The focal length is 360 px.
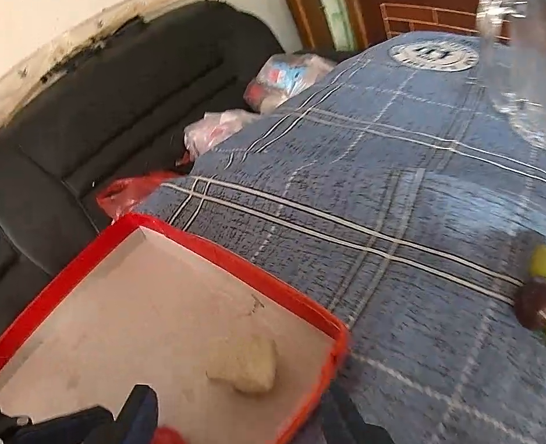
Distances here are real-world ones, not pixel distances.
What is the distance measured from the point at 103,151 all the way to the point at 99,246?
714 millimetres

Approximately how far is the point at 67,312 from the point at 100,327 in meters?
0.041

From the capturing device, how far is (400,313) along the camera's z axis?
18.4 centimetres

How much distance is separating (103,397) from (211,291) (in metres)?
0.098

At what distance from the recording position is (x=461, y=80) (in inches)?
14.33

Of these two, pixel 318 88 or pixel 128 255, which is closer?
pixel 128 255

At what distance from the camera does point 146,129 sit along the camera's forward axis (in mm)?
930

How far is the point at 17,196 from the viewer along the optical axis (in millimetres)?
732

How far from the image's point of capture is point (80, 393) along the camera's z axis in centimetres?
18.6

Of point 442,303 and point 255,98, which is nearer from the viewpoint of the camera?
point 442,303

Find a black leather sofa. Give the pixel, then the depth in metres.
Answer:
(88, 133), 0.843 metres

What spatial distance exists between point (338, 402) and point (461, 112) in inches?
12.91

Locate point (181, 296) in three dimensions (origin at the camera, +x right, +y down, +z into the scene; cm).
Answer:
(-6.0, 4.8, 22.7)

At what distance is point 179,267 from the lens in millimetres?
245

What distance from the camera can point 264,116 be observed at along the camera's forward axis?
1.308 feet

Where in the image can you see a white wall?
(53, 4)

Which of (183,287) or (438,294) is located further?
(183,287)

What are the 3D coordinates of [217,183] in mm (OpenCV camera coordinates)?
(-44, -32, 289)

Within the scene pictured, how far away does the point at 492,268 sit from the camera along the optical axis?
0.188m
